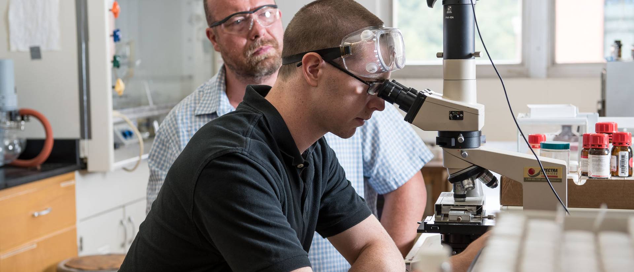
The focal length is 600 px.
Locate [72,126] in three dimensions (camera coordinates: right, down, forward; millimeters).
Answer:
(-1193, -44, 2898)

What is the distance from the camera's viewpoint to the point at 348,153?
1.88m

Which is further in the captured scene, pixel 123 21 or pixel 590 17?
pixel 590 17

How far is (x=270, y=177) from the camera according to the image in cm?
109

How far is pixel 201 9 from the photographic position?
163 inches

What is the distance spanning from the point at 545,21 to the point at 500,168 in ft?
11.7

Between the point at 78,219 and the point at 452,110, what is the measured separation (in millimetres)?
2314

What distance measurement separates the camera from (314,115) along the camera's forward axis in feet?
4.00

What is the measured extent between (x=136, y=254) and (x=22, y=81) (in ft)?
6.86

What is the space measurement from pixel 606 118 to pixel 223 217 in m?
1.51

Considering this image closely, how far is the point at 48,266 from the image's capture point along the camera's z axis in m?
2.69

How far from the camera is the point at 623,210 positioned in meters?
1.33

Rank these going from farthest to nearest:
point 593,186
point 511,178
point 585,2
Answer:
point 585,2
point 593,186
point 511,178

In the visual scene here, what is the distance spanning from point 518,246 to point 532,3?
4.10m

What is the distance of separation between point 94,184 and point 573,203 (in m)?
2.39

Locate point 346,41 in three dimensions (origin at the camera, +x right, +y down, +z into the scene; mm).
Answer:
(58, -187, 1181)

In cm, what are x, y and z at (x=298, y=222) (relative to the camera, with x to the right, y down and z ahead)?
(-4, 18, 125)

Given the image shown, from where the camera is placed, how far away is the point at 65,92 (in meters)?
2.87

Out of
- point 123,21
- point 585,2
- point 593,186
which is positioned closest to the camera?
point 593,186

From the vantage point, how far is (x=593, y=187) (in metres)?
1.34

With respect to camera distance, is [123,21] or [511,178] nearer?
[511,178]

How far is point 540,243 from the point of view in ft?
1.87

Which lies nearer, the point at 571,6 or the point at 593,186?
the point at 593,186
